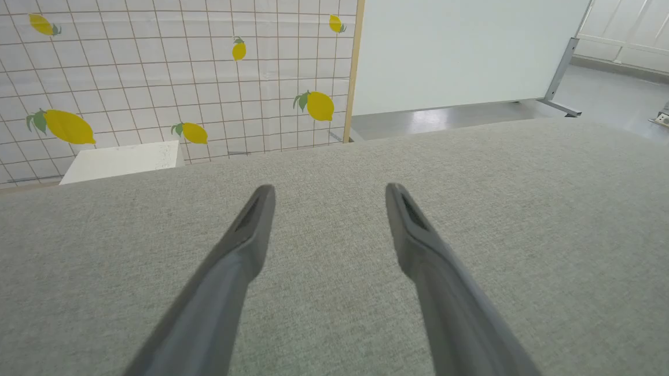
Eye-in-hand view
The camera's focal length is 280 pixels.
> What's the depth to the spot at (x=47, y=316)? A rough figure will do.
It's 13 cm away.
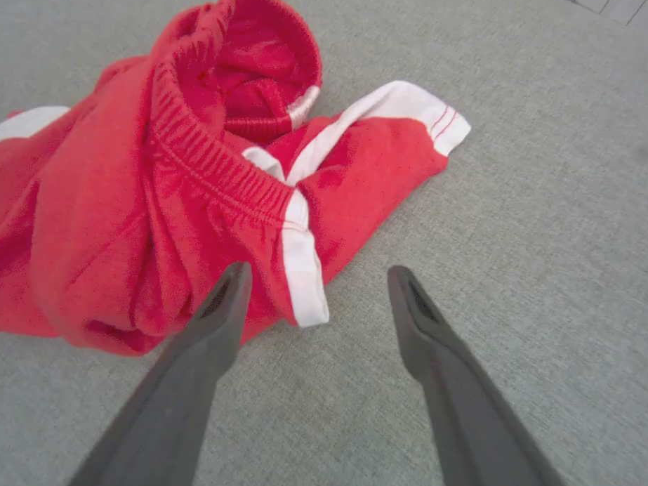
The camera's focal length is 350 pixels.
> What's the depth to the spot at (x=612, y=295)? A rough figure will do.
It's 15 cm away.
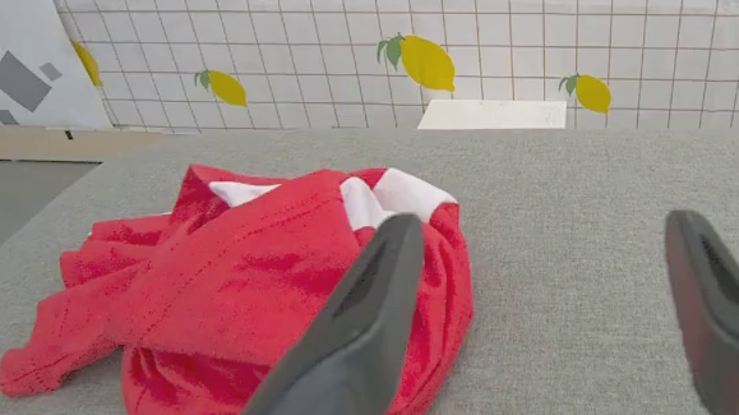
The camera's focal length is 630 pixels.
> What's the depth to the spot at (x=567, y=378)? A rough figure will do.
It's 26 cm away.
